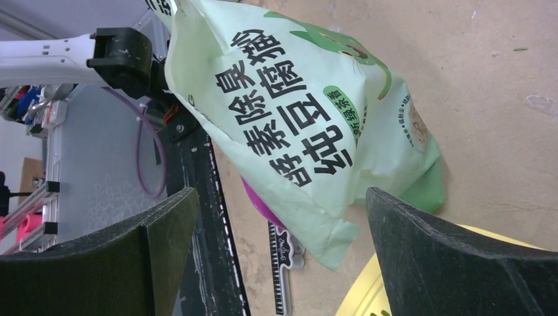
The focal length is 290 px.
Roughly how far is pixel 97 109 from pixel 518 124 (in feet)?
2.663

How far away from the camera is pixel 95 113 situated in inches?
27.39

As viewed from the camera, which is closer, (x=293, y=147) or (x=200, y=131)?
(x=293, y=147)

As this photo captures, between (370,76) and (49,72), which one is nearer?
(370,76)

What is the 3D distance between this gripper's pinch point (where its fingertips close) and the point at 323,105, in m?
0.063

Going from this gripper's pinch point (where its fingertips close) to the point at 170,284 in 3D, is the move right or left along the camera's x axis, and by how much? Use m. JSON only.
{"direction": "left", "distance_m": 0.043}

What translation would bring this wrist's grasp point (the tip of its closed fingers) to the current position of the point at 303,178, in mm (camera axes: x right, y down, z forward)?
(12, -7, 9)

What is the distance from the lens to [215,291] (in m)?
0.393

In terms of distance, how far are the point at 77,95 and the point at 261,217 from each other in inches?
28.27

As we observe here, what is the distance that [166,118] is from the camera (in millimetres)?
526

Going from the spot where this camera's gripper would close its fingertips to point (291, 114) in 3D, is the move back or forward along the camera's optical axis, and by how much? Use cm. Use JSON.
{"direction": "forward", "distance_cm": 2.5}

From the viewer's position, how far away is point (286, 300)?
33.5cm

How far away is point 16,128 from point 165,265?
10.389 ft

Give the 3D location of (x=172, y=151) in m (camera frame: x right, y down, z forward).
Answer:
(-0.198, -0.021, 0.507)

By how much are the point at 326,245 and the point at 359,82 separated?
105 millimetres

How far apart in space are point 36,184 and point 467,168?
9.758 ft

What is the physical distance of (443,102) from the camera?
29.4 centimetres

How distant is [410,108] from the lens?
8.80 inches

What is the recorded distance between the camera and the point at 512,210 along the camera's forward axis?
0.245 metres

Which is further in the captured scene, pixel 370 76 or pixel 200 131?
pixel 200 131

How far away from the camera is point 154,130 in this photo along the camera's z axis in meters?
0.549

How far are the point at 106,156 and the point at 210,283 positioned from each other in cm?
40.8

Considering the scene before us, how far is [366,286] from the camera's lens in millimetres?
214

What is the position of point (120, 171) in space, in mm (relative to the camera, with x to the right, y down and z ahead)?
(-335, 18, 581)

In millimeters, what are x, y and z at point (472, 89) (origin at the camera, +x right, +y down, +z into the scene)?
(187, -73, 282)

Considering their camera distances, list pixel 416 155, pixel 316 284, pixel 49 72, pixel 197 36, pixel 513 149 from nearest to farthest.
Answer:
pixel 197 36 < pixel 416 155 < pixel 513 149 < pixel 316 284 < pixel 49 72

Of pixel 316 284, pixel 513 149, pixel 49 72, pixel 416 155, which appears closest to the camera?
pixel 416 155
